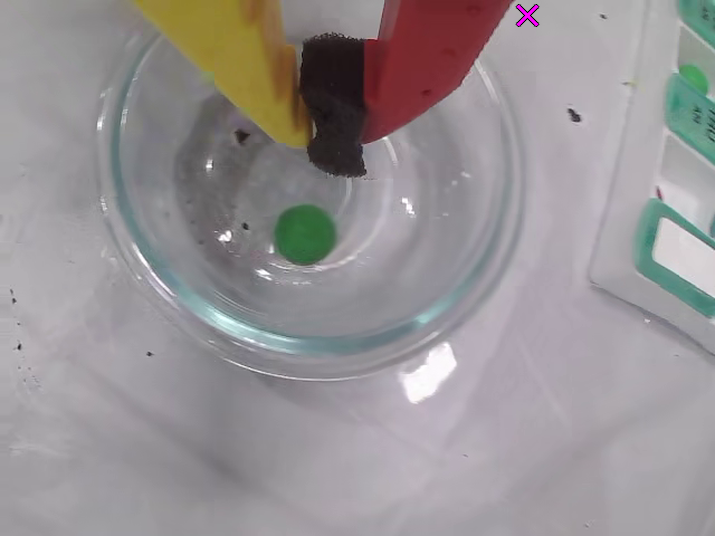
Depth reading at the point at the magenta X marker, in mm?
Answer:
The camera is 181 mm from the point at the magenta X marker.
